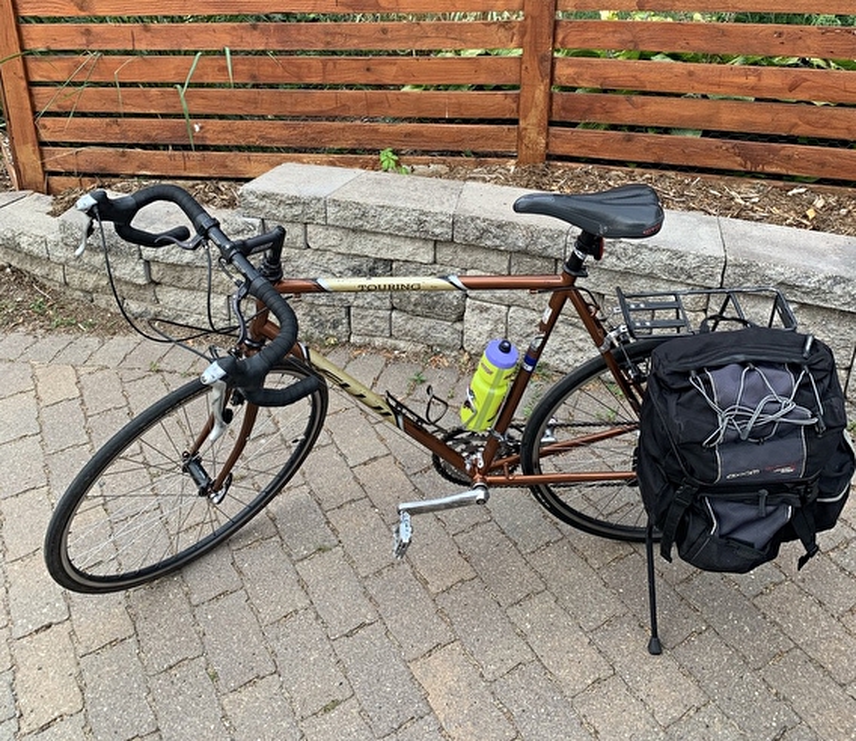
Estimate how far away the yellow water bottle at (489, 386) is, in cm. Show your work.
Edges: (508, 341), (470, 431)
Real size ≈ 30.5 cm
Size in pixels = √((508 - 470)² + (431 - 341)²) = 98 px
Focal length ≈ 790 px
Distance = focal length · real size / size in pixels = 790 · 30.5 / 98 = 245.9 cm
